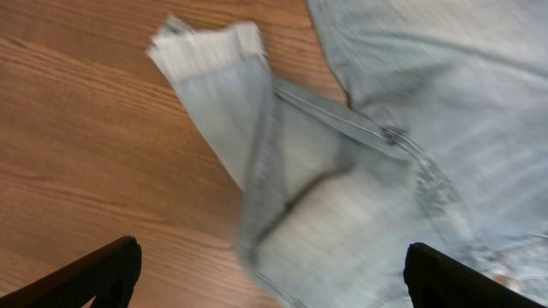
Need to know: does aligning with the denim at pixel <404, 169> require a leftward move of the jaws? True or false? False
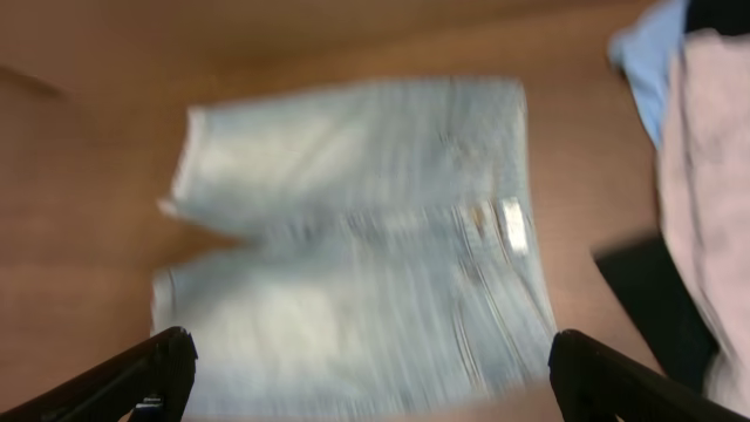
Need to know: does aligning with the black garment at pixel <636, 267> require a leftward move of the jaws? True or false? False
